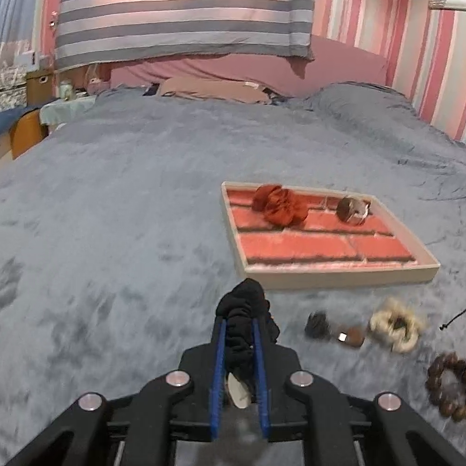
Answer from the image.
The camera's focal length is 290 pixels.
Considering the gripper fingers open to 2 in, is the orange scrunchie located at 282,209 too wide to fit between them? Reply YES or NO.
YES
Toward the brick-patterned tray located at 323,253, how far does the orange scrunchie located at 282,209 need to go in each camera direction: left/right, up/down, forward/back?
right by 2 in, down by 3 in, back by 2 in
